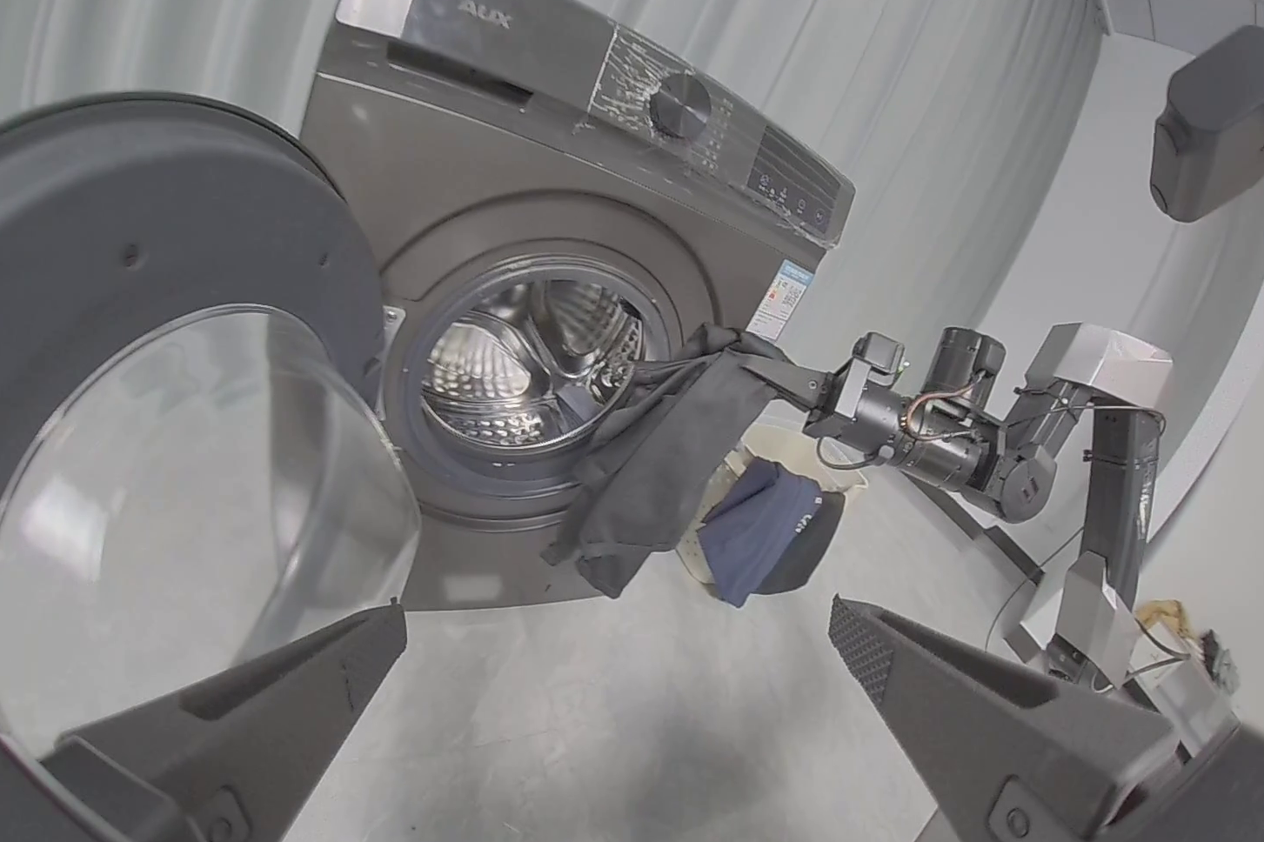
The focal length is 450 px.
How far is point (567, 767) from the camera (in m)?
0.540
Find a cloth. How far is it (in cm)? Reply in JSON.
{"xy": [687, 409], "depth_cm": 37.4}
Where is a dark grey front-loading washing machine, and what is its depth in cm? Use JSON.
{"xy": [559, 196], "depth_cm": 39.7}
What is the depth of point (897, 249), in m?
1.377
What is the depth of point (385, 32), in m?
0.254
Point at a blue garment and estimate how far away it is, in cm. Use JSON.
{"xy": [768, 506], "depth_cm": 81.9}
